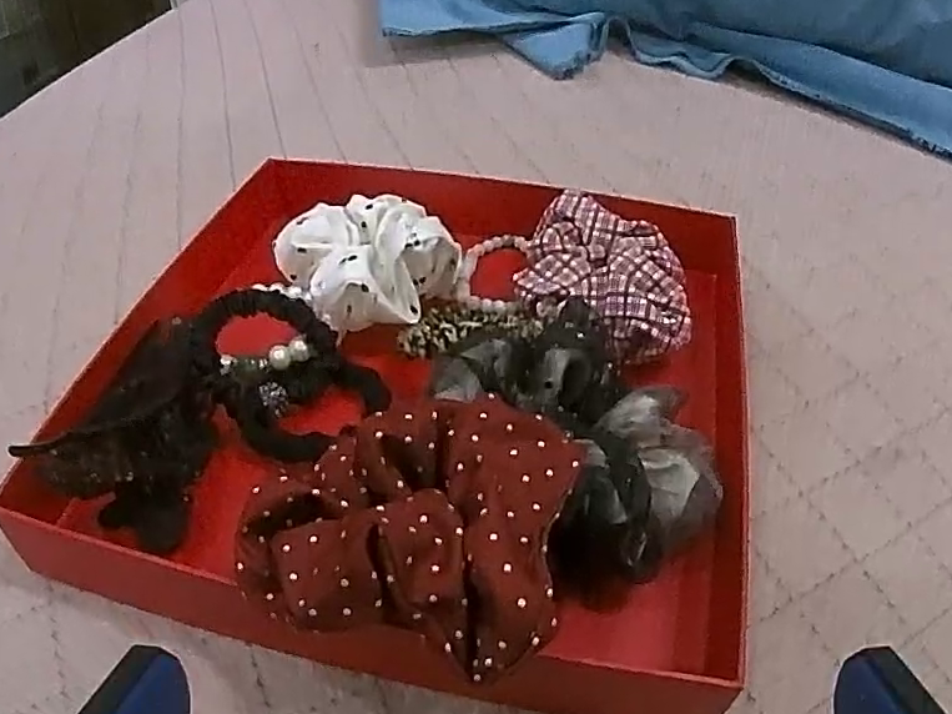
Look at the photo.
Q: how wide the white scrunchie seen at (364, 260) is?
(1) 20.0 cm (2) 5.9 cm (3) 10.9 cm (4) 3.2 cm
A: (2)
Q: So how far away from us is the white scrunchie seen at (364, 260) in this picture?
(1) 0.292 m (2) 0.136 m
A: (1)
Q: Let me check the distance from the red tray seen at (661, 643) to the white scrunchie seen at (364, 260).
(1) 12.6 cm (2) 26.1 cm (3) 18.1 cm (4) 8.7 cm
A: (3)
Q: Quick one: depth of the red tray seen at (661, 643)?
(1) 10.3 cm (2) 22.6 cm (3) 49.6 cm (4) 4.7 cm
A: (2)
